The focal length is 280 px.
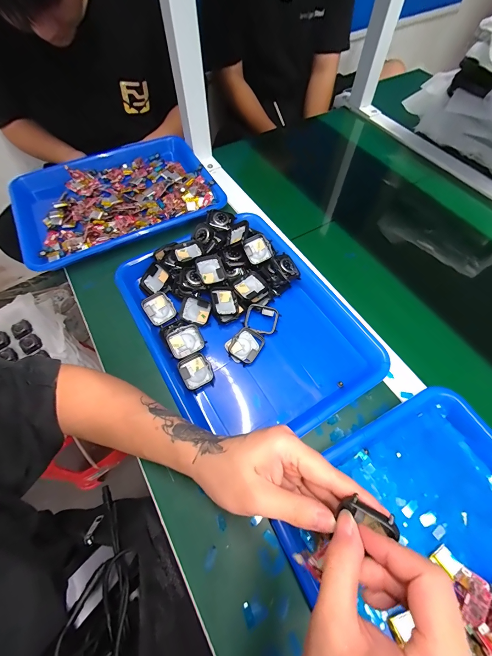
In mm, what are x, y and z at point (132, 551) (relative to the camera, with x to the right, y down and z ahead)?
(-139, 274, 341)

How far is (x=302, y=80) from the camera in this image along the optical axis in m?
0.916

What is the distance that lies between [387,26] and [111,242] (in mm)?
681

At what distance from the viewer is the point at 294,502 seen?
0.201 m

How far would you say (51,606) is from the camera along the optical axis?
0.276 metres

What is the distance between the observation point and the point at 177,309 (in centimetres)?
39.5

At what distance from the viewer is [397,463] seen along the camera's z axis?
0.306 metres

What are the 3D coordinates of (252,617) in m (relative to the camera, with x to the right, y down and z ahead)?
(0.006, 0.265, 0.255)

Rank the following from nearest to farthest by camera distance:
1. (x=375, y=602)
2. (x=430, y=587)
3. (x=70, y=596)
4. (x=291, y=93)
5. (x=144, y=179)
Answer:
(x=430, y=587), (x=375, y=602), (x=70, y=596), (x=144, y=179), (x=291, y=93)

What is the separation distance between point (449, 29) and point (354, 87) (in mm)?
1215

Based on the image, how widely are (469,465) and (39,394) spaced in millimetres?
463

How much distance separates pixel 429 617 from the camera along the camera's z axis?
135 millimetres

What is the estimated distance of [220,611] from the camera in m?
0.259

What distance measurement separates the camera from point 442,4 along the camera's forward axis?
3.896ft

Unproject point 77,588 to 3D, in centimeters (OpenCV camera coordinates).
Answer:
(-19.0, 29.2, 31.2)

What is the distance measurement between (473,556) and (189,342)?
367mm

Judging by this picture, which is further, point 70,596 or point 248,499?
point 70,596

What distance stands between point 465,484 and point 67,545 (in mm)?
465

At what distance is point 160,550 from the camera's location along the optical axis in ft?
1.232

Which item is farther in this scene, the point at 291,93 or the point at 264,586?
the point at 291,93

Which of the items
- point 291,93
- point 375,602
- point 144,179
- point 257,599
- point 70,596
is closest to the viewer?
point 375,602

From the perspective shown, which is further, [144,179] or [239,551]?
[144,179]

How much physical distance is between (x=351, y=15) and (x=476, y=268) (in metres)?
0.830
